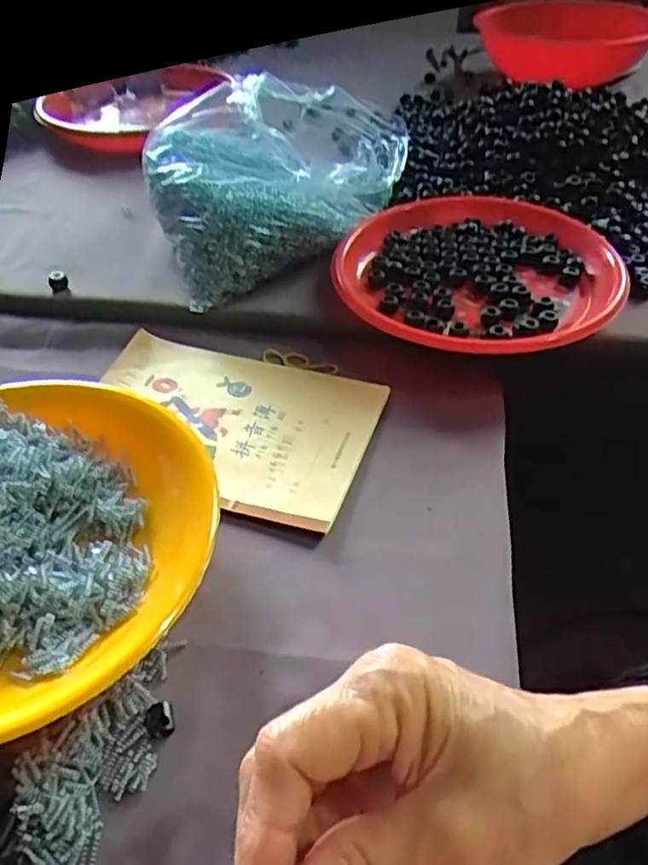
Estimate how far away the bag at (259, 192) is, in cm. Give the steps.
Opposite edges: (170, 243), (401, 119)
Physical span: about 23.8 cm
Span in pixels = sqrt((401 - 170)^2 + (243 - 119)^2) = 262 px
Focal length: about 680 px
Distance = focal length * physical span / span in pixels = 680 * 23.8 / 262 = 61.8 cm
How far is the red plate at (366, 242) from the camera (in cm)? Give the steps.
Opposite edges: (331, 276), (629, 276)
Physical span: about 24.3 cm
Span in pixels = 629 - 331 = 298 px
Distance = focal length * physical span / span in pixels = 680 * 24.3 / 298 = 55.4 cm
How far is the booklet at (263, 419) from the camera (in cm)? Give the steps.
Opposite edges: (101, 378), (371, 441)
Physical span: about 19.5 cm
Span in pixels = sqrt((371 - 101)^2 + (441 - 378)^2) = 277 px
Distance = focal length * physical span / span in pixels = 680 * 19.5 / 277 = 47.9 cm
